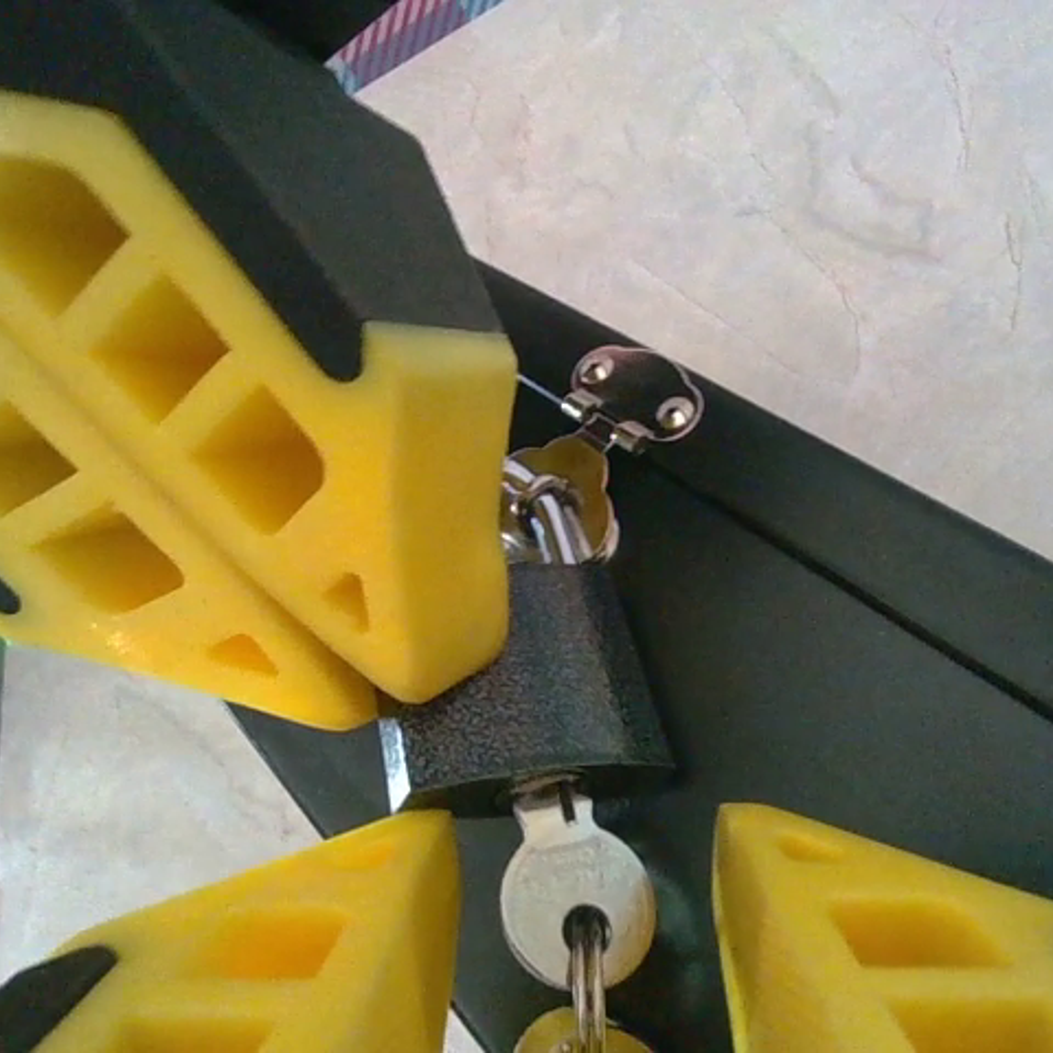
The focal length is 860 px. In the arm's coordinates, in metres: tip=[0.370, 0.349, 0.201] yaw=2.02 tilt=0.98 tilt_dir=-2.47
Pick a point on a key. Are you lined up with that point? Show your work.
Key: pixel (575, 896)
Going straight down, the gripper lands at: (582, 854)
Gap right in the image ≈ -0.001 m
Gap up in the image ≈ -0.004 m
Image right, in the arm's axes = (cos(yaw), sin(yaw)) = (cos(2.02), sin(2.02)) = (-0.434, 0.901)
Image up, in the arm's axes = (-sin(yaw), cos(yaw)) = (-0.901, -0.434)
Move = gap right × image right + gap up × image up = -0.001 × (-0.434, 0.901) + (-0.004) × (-0.901, -0.434) = (0.004, 0.001) m
New position = tip + move = (0.370, 0.349) + (0.004, 0.001) = (0.374, 0.350) m
Distance to move = √(0.004² + 0.001²) = 0.004 m
Lined up (within 0.02 m)? 0.004 < 0.02, so yes
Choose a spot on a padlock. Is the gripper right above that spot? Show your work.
Padlock: pixel (536, 685)
Going straight down, the gripper lands at: (582, 854)
Gap right in the image ≈ -0.002 m
Gap up in the image ≈ 0.017 m
Image right, in the arm's axes = (cos(yaw), sin(yaw)) = (cos(2.02), sin(2.02)) = (-0.434, 0.901)
Image up, in the arm's axes = (-sin(yaw), cos(yaw)) = (-0.901, -0.434)
Move = gap right × image right + gap up × image up = -0.002 × (-0.434, 0.901) + 0.017 × (-0.901, -0.434) = (-0.014, -0.009) m
New position = tip + move = (0.370, 0.349) + (-0.014, -0.009) = (0.356, 0.340) m
Distance to move = √((-0.014)² + (-0.009)²) = 0.017 m
Lined up (within 0.02 m)? 0.017 < 0.02, so yes
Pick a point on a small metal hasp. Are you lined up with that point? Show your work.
Small metal hasp: pixel (635, 395)
Going straight down, the gripper lands at: (582, 854)
Gap right in the image ≈ 0.008 m
Gap up in the image ≈ 0.062 m
Image right, in the arm's axes = (cos(yaw), sin(yaw)) = (cos(2.02), sin(2.02)) = (-0.434, 0.901)
Image up, in the arm's axes = (-sin(yaw), cos(yaw)) = (-0.901, -0.434)
Move = gap right × image right + gap up × image up = 0.008 × (-0.434, 0.901) + 0.062 × (-0.901, -0.434) = (-0.059, -0.020) m
New position = tip + move = (0.370, 0.349) + (-0.059, -0.020) = (0.311, 0.329) m
Distance to move = √((-0.059)² + (-0.020)²) = 0.062 m
Lined up (within 0.02 m)? 0.062 ≥ 0.02, so no
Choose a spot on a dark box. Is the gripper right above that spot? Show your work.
Dark box: pixel (931, 659)
Going straight down, the gripper lands at: (582, 854)
Gap right in the image ≈ 0.040 m
Gap up in the image ≈ 0.020 m
Image right, in the arm's axes = (cos(yaw), sin(yaw)) = (cos(2.02), sin(2.02)) = (-0.434, 0.901)
Image up, in the arm's axes = (-sin(yaw), cos(yaw)) = (-0.901, -0.434)
Move = gap right × image right + gap up × image up = 0.040 × (-0.434, 0.901) + 0.020 × (-0.901, -0.434) = (-0.035, 0.027) m
New position = tip + move = (0.370, 0.349) + (-0.035, 0.027) = (0.335, 0.376) m
Distance to move = √((-0.035)² + 0.027²) = 0.044 m
Lined up (within 0.02 m)? 0.044 ≥ 0.02, so no
